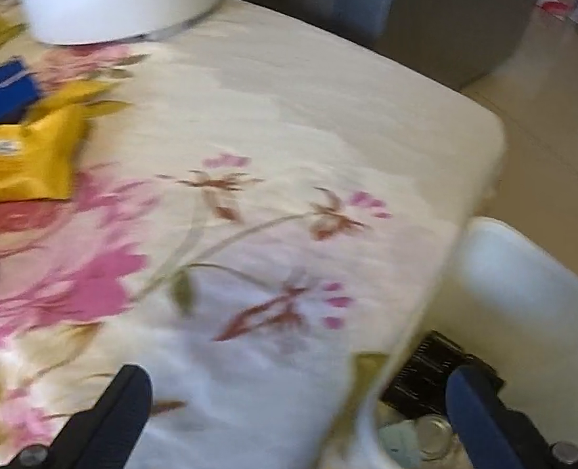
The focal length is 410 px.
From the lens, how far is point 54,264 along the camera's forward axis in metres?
0.187

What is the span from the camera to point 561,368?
331 millimetres

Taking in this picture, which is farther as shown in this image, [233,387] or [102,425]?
[233,387]

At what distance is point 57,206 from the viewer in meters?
0.210

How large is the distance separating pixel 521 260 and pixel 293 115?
0.221m

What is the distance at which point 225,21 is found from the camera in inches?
14.28

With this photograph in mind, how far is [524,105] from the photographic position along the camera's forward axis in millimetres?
910

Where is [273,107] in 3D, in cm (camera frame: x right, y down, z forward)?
(-1.1, -9.1, 27.9)

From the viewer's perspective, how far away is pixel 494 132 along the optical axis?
0.981 feet

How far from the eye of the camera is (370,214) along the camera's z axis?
22.8cm

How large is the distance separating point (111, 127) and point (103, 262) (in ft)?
0.366

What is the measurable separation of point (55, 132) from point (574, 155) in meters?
1.067

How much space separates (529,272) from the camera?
11.97 inches

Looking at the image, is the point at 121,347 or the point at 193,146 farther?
the point at 193,146

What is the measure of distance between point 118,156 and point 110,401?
18.9 centimetres

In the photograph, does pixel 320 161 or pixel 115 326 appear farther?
pixel 320 161

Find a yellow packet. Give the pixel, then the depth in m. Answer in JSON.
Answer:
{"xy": [9, 158], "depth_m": 0.216}

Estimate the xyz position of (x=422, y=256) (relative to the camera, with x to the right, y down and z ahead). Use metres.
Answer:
(0.074, 0.011, 0.215)
